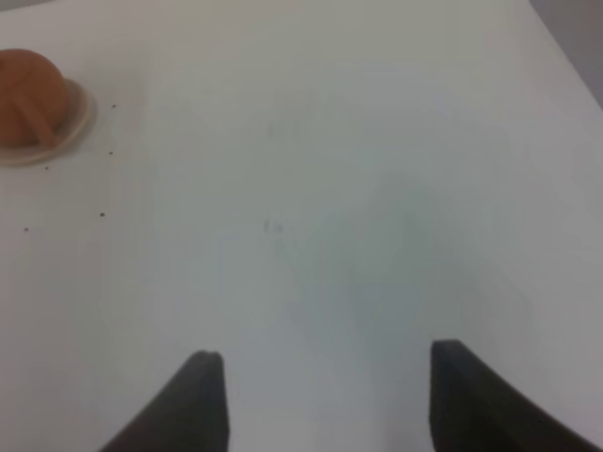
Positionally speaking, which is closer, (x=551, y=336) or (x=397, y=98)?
(x=551, y=336)

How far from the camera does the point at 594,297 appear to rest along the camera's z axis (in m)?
0.359

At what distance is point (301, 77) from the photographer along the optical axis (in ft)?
1.749

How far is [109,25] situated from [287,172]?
0.319 metres

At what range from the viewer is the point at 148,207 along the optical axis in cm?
46.2

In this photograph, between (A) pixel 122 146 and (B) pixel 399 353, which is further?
(A) pixel 122 146

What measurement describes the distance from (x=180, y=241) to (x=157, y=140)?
121 millimetres

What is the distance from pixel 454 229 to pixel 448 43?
0.709 ft

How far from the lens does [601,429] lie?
0.311 metres

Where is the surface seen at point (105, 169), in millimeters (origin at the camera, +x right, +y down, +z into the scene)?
(-169, -52, 497)

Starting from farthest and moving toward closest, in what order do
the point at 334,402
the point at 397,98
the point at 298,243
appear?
the point at 397,98 > the point at 298,243 > the point at 334,402

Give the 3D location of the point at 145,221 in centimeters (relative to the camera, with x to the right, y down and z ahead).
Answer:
(-12.3, -0.6, 45.3)

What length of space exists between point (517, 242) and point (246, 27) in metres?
0.361

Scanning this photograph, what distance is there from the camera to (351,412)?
0.337 m

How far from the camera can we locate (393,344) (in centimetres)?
35.9

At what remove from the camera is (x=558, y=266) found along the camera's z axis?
37.6 cm

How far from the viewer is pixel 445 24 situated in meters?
0.552

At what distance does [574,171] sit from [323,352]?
0.754 ft

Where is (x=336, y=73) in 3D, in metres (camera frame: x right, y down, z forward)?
(0.035, -0.145, 0.530)

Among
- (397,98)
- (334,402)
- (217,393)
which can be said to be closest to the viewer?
(217,393)

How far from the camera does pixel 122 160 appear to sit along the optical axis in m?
0.501

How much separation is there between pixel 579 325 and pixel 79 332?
328 millimetres

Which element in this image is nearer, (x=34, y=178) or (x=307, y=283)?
(x=307, y=283)
